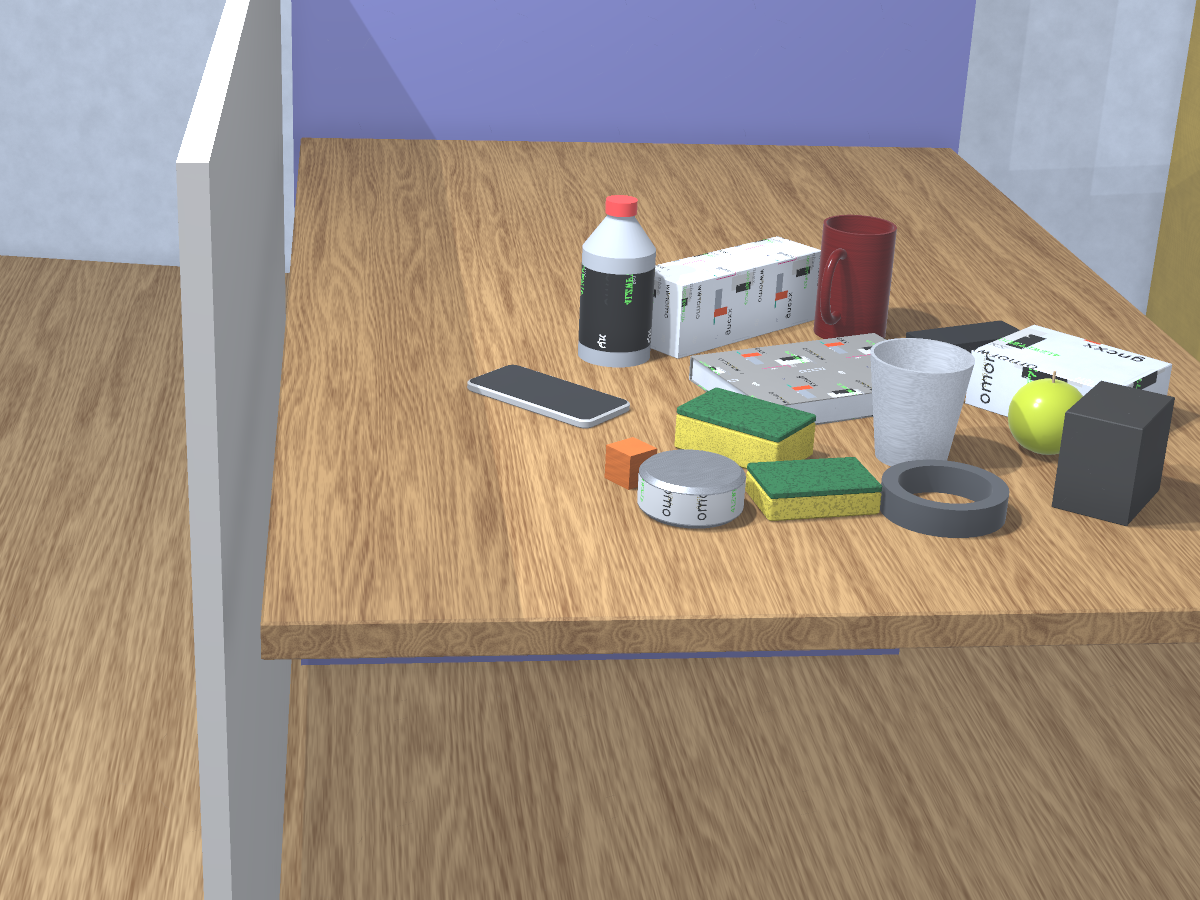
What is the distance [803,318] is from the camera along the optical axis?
6.578 ft

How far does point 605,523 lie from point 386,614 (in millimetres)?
228

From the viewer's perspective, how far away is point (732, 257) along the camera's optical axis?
1.95 metres

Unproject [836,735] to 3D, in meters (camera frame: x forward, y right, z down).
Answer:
(2.826, 0.342, 0.412)

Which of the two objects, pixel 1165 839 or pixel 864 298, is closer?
pixel 864 298

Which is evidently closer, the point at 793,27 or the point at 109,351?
the point at 793,27

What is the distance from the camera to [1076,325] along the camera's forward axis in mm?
2043

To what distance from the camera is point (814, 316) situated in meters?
2.02

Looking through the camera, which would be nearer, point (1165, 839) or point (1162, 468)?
point (1162, 468)

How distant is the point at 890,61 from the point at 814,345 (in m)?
0.95

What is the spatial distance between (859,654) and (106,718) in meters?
1.14

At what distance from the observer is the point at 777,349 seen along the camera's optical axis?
1.86 m

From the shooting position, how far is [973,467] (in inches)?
63.34

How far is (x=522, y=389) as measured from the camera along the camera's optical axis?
69.76 inches

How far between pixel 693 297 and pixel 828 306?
0.454ft

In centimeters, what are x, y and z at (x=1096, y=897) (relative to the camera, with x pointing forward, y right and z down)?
(248.5, 63.1, 56.8)

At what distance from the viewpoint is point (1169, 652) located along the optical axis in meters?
3.11
